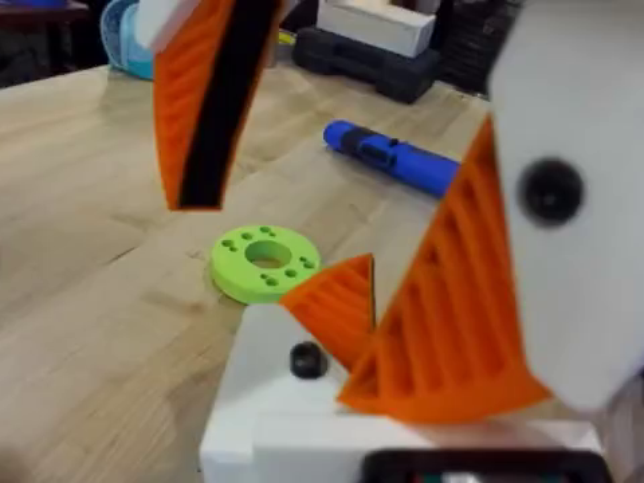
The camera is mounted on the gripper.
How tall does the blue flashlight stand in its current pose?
3.9 centimeters
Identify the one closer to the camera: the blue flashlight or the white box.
The blue flashlight
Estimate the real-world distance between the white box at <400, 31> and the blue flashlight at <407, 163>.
36.0 centimeters
